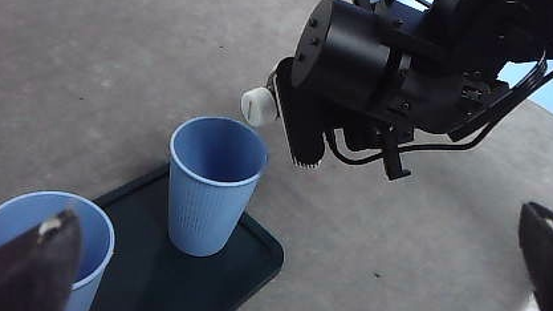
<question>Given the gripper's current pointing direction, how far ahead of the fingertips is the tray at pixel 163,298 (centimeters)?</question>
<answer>Still 31.1 centimeters.</answer>
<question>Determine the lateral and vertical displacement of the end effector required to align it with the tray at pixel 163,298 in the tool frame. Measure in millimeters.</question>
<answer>It's 118 millimeters to the left and 283 millimeters down.</answer>
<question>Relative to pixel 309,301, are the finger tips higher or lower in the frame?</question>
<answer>In the frame, the finger tips appear higher than pixel 309,301.</answer>
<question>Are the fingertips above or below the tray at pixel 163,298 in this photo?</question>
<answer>In the photo, the fingertips are above the tray at pixel 163,298.</answer>
